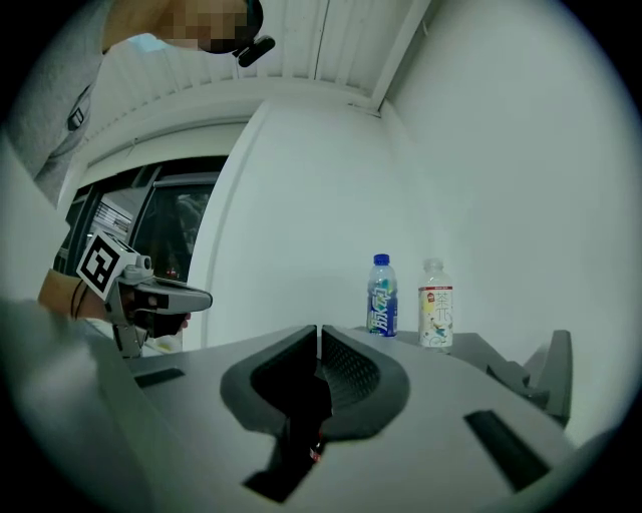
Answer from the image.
Checking: how far is the blue-capped drink bottle at <380, 296> from my camera right now? Use metres.
Answer: 0.312m
What's the range from the camera to the white tea bottle at <435, 306>? Use metres.
Answer: 0.223m
What's the camera's distance to point <235, 154>? Use metres.
Answer: 0.679m
How far does point <211, 319> lie from the point of view of this shot? Use metres.
Answer: 0.493m
Check whether the distance from the camera to point <345, 145> exceeds 1.2m. (yes/no)
Answer: no
